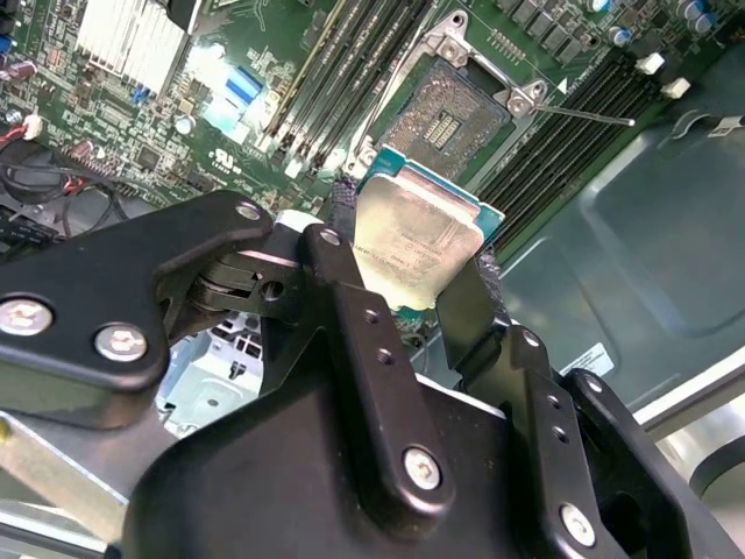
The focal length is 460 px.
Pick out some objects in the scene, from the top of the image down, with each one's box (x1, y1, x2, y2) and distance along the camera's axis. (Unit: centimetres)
- silver heatsink: [77, 0, 186, 95], 22.9 cm
- green motherboard: [0, 0, 736, 243], 24.4 cm
- black RAM slot: [480, 51, 659, 248], 26.7 cm
- metal CPU socket: [381, 62, 510, 181], 25.3 cm
- metal CPU socket: [354, 148, 503, 310], 14.4 cm

